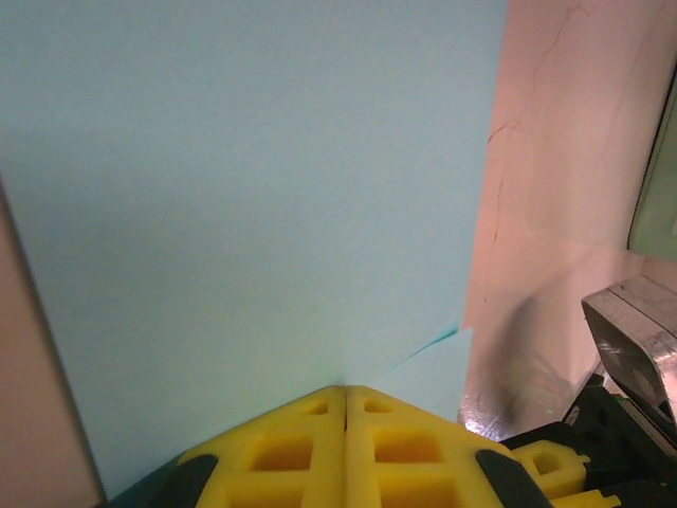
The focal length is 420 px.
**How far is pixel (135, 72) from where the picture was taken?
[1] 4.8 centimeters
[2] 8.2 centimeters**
[1] 4.8 centimeters

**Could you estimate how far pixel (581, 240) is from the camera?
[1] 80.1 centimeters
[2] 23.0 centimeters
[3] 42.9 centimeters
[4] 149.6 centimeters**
[2] 23.0 centimeters

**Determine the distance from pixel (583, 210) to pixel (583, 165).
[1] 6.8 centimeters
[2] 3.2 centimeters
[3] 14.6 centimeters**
[2] 3.2 centimeters

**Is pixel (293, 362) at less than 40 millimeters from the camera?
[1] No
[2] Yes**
[1] No

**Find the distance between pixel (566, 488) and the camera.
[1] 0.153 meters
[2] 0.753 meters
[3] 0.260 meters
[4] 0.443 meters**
[1] 0.153 meters

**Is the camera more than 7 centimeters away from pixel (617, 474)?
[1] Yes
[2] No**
[1] Yes

